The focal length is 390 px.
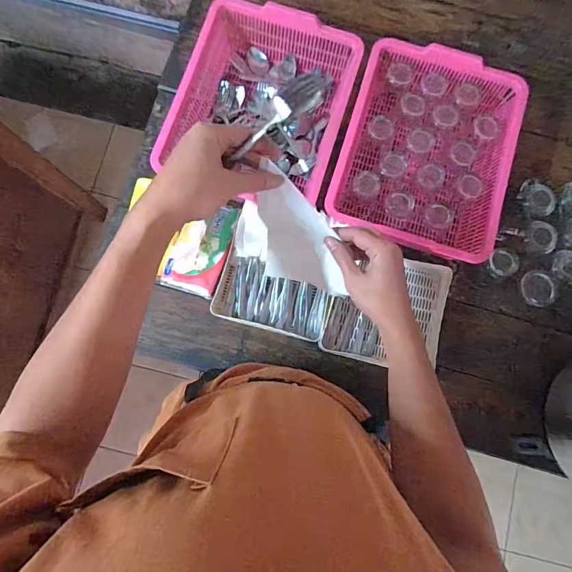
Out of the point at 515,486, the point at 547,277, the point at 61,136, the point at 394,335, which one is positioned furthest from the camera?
the point at 61,136

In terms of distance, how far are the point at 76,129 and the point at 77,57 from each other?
0.399m

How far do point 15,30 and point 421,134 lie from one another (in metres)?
1.811

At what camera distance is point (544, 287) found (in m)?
0.723

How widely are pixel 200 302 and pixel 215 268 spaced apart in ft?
0.246

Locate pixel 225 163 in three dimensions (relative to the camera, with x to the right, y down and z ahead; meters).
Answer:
(-0.063, -0.128, 0.407)

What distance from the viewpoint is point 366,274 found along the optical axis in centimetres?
46.9

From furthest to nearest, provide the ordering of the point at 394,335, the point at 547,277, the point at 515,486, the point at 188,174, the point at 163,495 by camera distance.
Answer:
the point at 515,486 > the point at 547,277 > the point at 394,335 > the point at 188,174 > the point at 163,495

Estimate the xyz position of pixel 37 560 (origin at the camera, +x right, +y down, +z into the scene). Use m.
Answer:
(-0.138, 0.152, 0.217)

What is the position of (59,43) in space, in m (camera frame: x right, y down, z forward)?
(-0.959, -1.025, 1.656)

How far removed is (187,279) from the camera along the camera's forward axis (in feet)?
2.465

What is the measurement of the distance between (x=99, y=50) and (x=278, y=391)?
1.820m

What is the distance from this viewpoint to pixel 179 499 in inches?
9.82

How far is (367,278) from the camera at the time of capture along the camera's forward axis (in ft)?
1.536

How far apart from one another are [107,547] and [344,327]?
59.5 cm

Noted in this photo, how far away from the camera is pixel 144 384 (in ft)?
2.526

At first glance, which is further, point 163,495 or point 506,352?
point 506,352

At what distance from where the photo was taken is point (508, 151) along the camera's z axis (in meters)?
0.737

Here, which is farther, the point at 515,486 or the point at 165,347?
the point at 515,486

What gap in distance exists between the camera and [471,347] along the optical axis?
0.815 meters

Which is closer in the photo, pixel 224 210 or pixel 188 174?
pixel 188 174

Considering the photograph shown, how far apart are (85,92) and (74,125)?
35.2 cm

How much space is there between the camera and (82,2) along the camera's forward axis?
151.4cm
